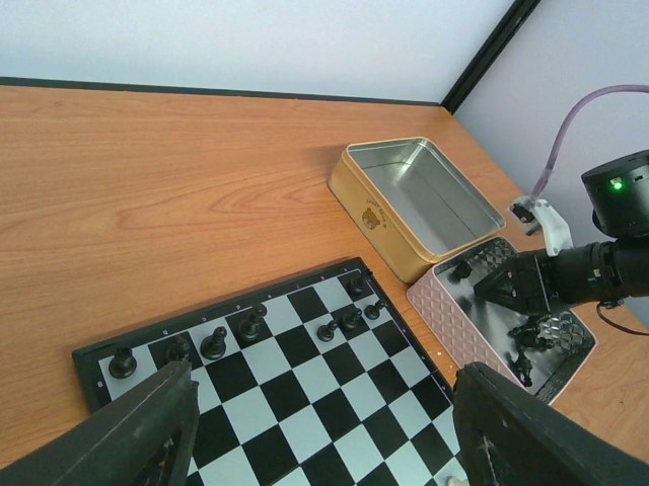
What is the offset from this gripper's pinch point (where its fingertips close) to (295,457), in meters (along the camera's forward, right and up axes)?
(0.190, -0.020, -0.120)

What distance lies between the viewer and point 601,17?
0.663m

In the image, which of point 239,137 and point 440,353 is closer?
point 440,353

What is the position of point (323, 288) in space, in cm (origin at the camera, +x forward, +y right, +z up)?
(39.2, 0.3, -4.3)

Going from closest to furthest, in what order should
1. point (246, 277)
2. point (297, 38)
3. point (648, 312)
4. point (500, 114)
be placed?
point (246, 277), point (297, 38), point (648, 312), point (500, 114)

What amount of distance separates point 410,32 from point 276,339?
0.594m

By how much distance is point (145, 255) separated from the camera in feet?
1.163

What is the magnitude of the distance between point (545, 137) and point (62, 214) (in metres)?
0.802

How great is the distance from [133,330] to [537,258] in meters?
0.389

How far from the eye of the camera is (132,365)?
0.901 feet

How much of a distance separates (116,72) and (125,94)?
4.9cm

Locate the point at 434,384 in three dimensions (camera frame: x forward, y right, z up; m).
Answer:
(0.374, 0.107, -0.133)

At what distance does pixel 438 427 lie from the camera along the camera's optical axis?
346 millimetres

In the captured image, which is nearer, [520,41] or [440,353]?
[440,353]

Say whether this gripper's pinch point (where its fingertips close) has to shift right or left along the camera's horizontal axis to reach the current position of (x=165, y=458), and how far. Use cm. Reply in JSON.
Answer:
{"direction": "left", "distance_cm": 2.8}

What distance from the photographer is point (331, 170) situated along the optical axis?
545 mm

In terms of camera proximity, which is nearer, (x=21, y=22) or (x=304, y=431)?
(x=304, y=431)

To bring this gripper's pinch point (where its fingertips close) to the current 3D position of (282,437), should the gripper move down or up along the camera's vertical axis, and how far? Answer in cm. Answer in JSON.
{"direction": "down", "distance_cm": 10.7}

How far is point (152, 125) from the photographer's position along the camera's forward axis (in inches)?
18.11

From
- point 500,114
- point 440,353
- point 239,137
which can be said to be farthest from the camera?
point 500,114

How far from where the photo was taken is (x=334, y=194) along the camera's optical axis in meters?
0.514

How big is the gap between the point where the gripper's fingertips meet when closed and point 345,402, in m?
0.251

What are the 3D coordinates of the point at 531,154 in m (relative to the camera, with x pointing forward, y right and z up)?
(0.785, 0.420, 0.179)

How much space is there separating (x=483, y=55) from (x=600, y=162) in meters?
0.315

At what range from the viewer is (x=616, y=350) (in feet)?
1.816

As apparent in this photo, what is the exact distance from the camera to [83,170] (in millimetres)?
383

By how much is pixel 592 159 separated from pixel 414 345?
0.561 meters
